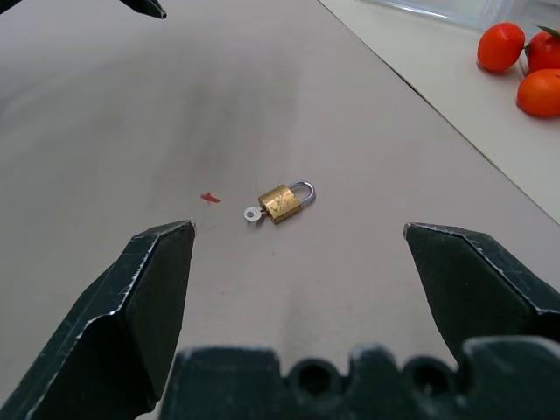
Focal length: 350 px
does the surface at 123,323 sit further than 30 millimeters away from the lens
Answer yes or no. Yes.
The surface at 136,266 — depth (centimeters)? 6.6
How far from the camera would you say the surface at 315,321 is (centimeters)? 19.2
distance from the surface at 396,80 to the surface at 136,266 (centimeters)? 33.0
